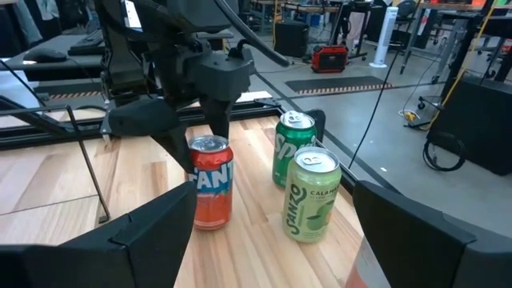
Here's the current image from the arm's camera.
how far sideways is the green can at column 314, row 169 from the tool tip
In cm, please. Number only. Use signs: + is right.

5.8

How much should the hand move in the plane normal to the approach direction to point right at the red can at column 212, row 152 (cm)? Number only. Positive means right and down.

-6.3, 6.7

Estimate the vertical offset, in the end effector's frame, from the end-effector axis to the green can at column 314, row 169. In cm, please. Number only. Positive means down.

7.6

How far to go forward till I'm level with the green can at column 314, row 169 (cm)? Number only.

17.7

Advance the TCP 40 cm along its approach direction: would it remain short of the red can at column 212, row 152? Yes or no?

no

